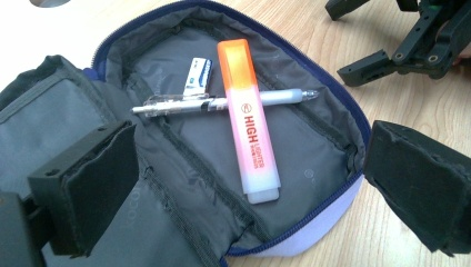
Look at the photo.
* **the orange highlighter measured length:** 0.122 metres
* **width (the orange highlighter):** 0.025 metres
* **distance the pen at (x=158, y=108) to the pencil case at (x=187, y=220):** 0.088 metres
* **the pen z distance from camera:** 0.183 metres
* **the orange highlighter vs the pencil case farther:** The orange highlighter
